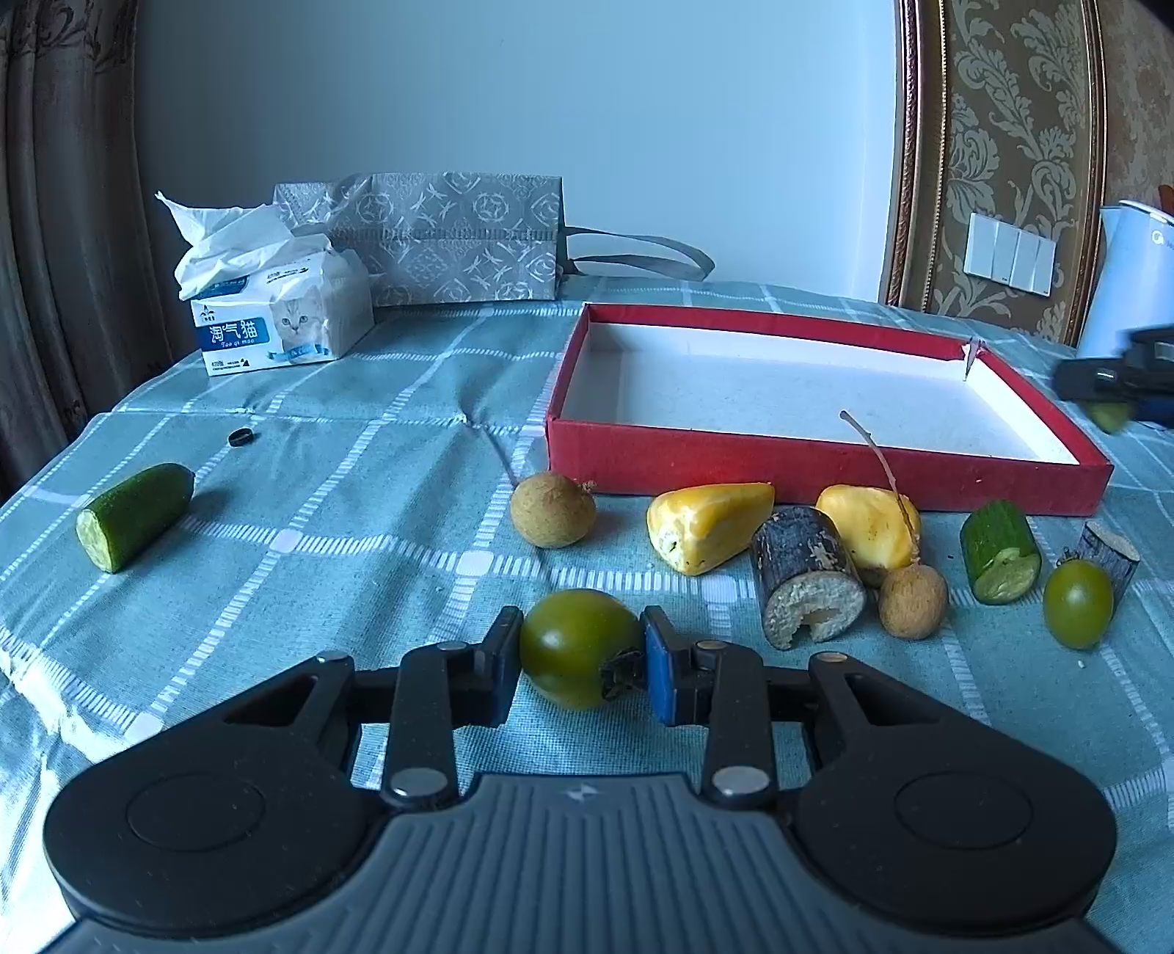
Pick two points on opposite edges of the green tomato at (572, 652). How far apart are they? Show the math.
Physical size ≈ 3.1 cm
Edge pixels: (549, 700), (603, 593)
Apparent size = sqrt((603 - 549)^2 + (700 - 593)^2) = 120 px
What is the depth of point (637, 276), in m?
0.58
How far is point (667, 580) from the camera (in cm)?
19.5
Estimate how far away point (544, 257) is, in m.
0.46
